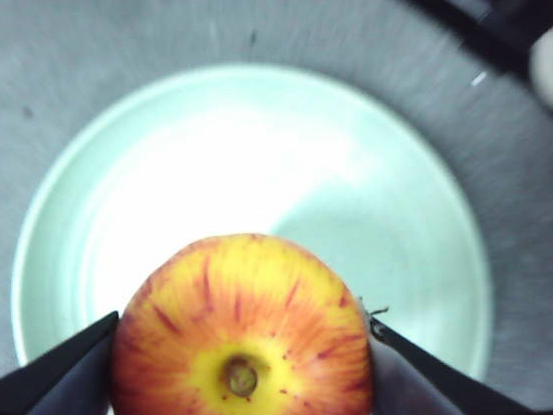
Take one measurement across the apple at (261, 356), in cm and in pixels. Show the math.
Actual size ~ 6.1 cm
Opposite edges: (113, 356), (368, 356)
Size in pixels = 368 - 113 = 255 px
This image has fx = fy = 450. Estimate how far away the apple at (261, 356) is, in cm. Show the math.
Distance = focal length * actual size / size in pixels = 450 * 6.1 / 255 = 10.8 cm
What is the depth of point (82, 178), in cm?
20.6
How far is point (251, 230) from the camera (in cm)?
21.3
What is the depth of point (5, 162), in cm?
23.5
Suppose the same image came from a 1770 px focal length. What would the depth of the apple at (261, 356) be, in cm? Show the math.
Distance = focal length * actual size / size in pixels = 1770 * 6.1 / 255 = 42.3 cm
